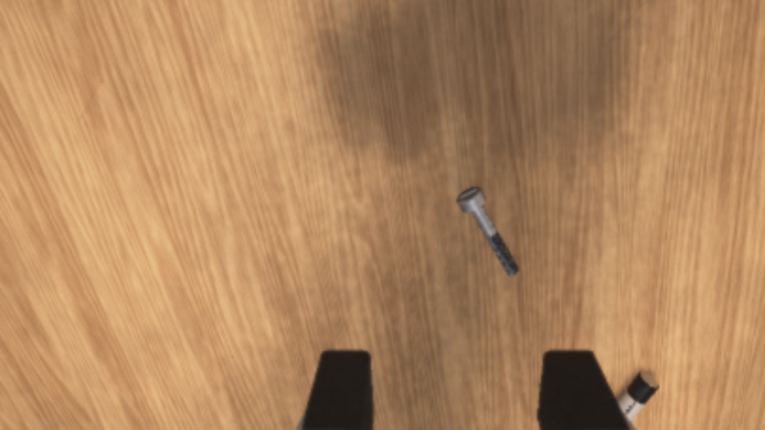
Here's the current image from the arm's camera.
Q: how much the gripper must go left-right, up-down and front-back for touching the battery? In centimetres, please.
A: 9.9 centimetres to the right, then 10.4 centimetres down, then 10.1 centimetres forward
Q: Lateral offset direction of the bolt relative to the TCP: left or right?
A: right
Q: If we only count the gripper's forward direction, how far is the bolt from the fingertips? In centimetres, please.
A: 10.0 centimetres
